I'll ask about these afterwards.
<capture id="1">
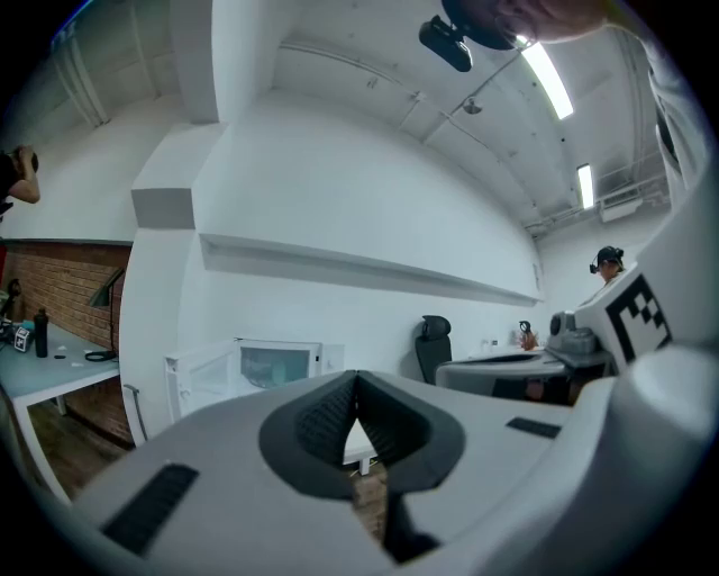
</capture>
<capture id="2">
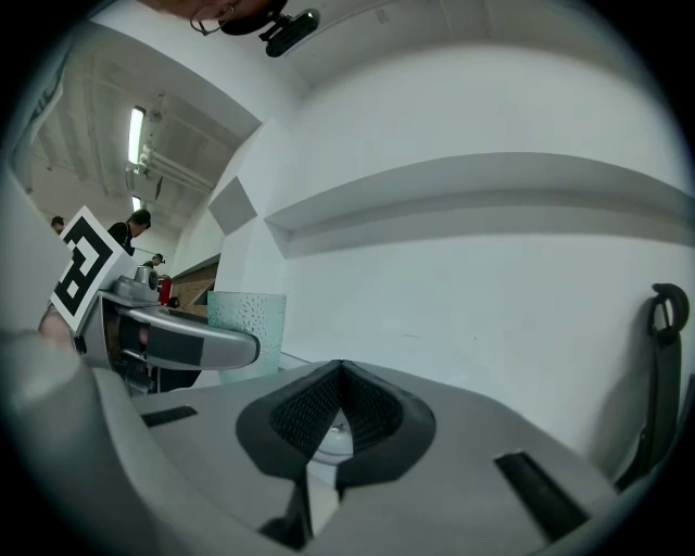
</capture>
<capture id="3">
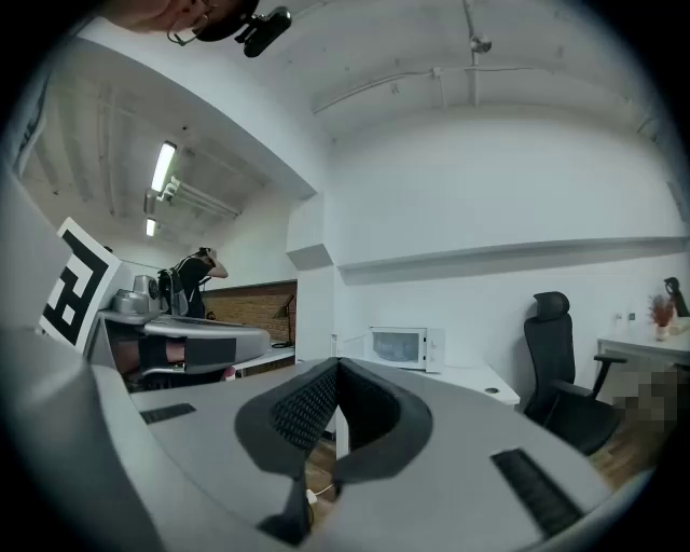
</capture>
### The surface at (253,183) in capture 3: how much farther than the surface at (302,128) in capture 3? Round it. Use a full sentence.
The camera's distance to the surface at (253,183) in capture 3 is greater than its distance to the surface at (302,128) in capture 3 by 1.1 m.

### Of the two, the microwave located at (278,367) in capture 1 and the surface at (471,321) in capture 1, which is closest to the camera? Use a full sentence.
From the camera's viewpoint, the closer of the microwave located at (278,367) in capture 1 and the surface at (471,321) in capture 1 is the microwave located at (278,367) in capture 1.

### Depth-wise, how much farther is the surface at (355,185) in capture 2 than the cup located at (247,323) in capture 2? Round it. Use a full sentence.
The front-to-back separation from the cup located at (247,323) in capture 2 back to the surface at (355,185) in capture 2 is 0.3 m.

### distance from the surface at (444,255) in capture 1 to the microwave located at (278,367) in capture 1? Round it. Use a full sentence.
Taking depth into account, the surface at (444,255) in capture 1 and the microwave located at (278,367) in capture 1 are 1.3 m apart.

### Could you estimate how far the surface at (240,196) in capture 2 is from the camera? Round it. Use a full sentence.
The scene depth at the surface at (240,196) in capture 2 is 0.6 m.

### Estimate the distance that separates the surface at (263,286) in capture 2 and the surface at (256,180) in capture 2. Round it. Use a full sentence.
The straight-line distance between the surface at (263,286) in capture 2 and the surface at (256,180) in capture 2 is 0.5 m.

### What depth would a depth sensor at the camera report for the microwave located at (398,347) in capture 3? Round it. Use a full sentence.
The distance from the camera to the microwave located at (398,347) in capture 3 is 0.9 m.

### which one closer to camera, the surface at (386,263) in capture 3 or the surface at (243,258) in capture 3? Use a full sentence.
In the comparison between the surface at (386,263) in capture 3 and the surface at (243,258) in capture 3, the closer to the camera is the surface at (386,263) in capture 3.

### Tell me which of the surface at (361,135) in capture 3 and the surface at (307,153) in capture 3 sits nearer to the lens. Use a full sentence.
Measured from the camera, the closer of the surface at (361,135) in capture 3 and the surface at (307,153) in capture 3 is the surface at (307,153) in capture 3.

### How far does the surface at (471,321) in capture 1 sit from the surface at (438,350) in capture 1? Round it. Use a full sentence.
Measured in 3D, the distance from the surface at (438,350) in capture 1 to the surface at (471,321) in capture 1 is 0.7 m.

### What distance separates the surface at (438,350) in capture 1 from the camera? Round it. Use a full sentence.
In camera coordinates, the surface at (438,350) in capture 1 has a depth of 1.1 m.

